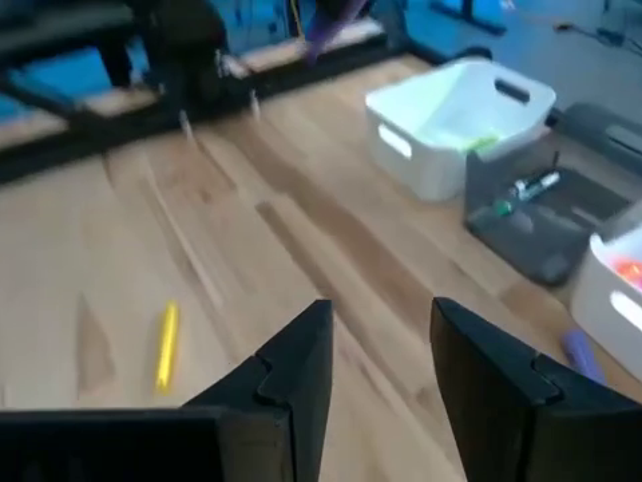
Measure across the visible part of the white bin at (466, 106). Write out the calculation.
Actual span ≈ 22.5 cm
Edges: (375, 158), (554, 91)
Span in the image = √((554 − 375)² + (158 − 91)²) = 191 px
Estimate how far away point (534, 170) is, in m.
0.514
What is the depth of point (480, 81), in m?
0.578
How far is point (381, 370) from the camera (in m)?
0.355
